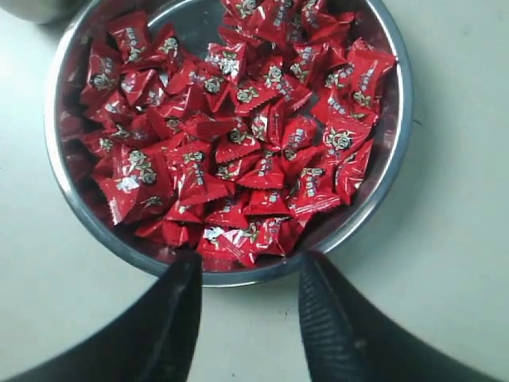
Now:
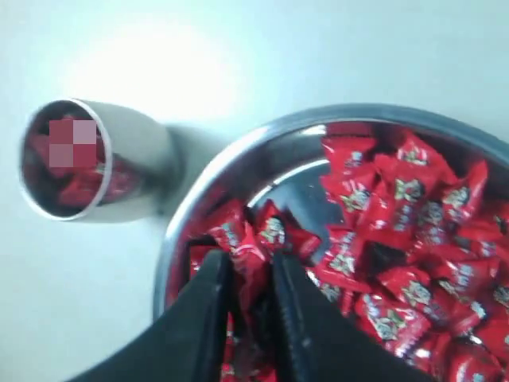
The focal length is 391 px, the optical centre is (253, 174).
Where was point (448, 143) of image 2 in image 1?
out of view
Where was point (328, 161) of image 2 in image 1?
out of view
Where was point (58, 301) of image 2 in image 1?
out of view
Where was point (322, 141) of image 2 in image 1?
out of view
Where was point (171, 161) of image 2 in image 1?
out of view
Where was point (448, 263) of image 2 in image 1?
[298, 50]
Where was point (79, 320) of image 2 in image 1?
out of view
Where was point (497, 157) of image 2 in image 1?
out of view
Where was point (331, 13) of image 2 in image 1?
out of view
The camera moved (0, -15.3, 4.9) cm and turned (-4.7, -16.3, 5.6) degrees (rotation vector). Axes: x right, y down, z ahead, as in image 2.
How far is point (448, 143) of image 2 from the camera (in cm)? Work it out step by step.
In image 1: out of view, so can't triangulate
Depth: about 18.1 cm
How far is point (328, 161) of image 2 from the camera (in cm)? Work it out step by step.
In image 1: out of view, so can't triangulate
Depth: about 22.7 cm
